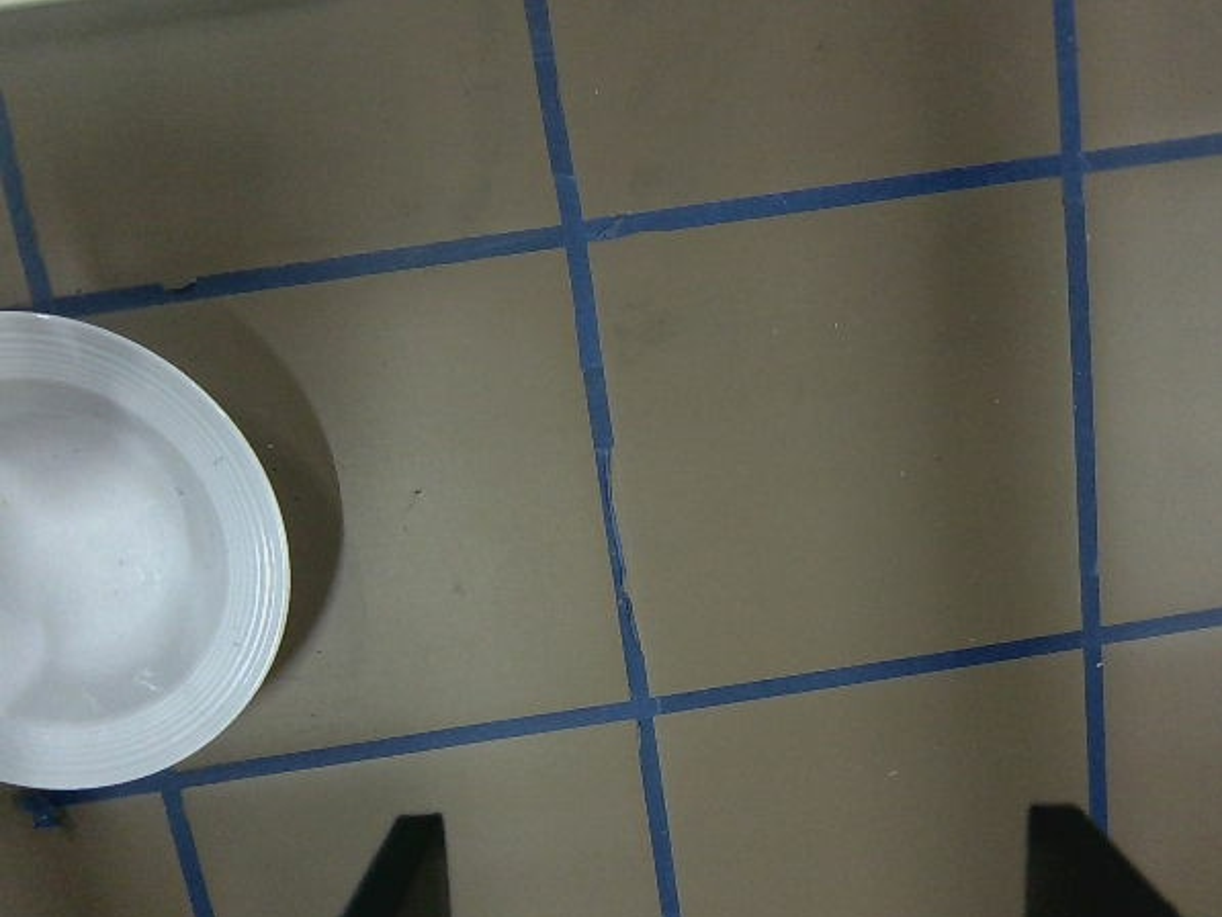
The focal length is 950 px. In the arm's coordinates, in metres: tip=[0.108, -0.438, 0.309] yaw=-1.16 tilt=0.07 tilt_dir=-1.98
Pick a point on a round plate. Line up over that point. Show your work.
Round plate: pixel (144, 537)
Going straight down, the gripper lands at: (656, 514)
Offset right in the image ≈ -0.244 m
Offset up in the image ≈ -0.003 m
Image right, in the arm's axes = (cos(yaw), sin(yaw)) = (cos(-1.16), sin(-1.16)) = (0.399, -0.917)
Image up, in the arm's axes = (-sin(yaw), cos(yaw)) = (0.917, 0.399)
Move = offset right × image right + offset up × image up = -0.244 × (0.399, -0.917) + (-0.003) × (0.917, 0.399) = (-0.100, 0.223) m
Target = tip + move = (0.108, -0.438) + (-0.100, 0.223) = (0.008, -0.215) m
Distance to move = √((-0.100)² + 0.223²) = 0.244 m
Already lined up (within 0.02 m)? 0.244 ≥ 0.02, so no
